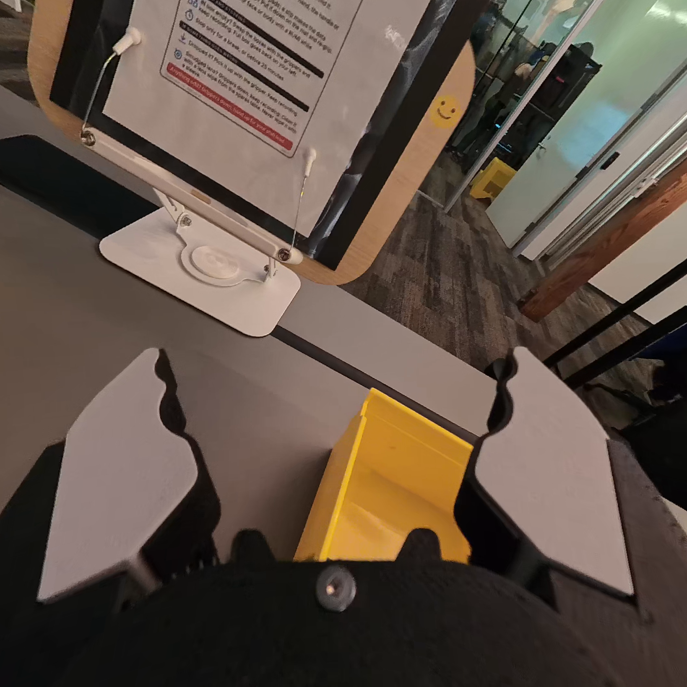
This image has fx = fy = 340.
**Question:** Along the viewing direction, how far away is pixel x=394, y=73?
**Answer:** Approx. 279 millimeters

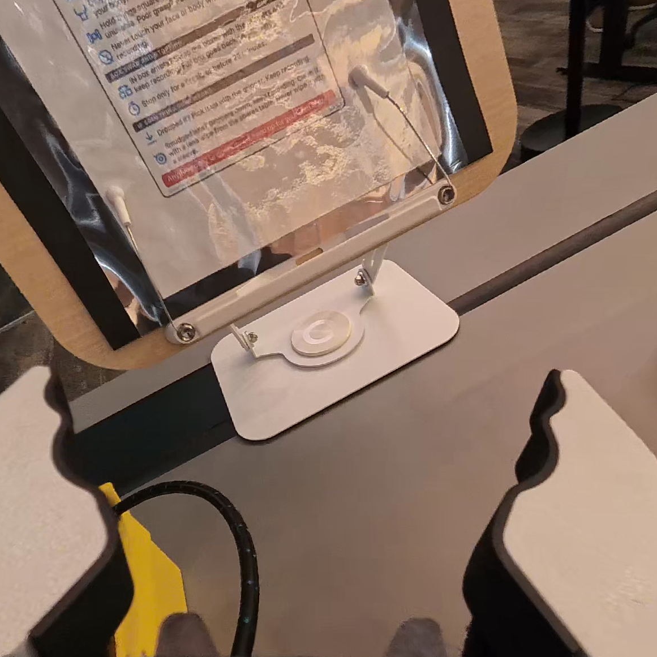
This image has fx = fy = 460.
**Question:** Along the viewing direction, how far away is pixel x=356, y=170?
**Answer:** Approx. 310 millimeters

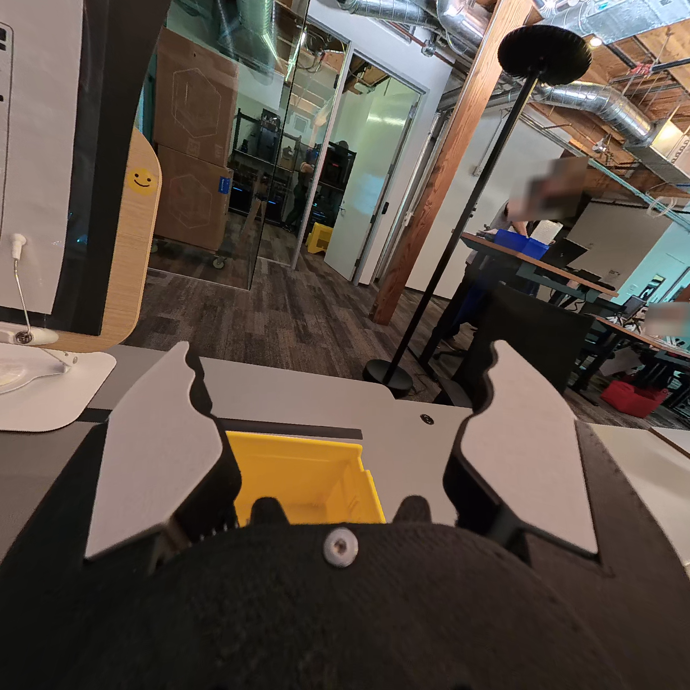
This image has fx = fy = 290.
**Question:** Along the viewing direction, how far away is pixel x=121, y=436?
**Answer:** Approx. 76 millimeters

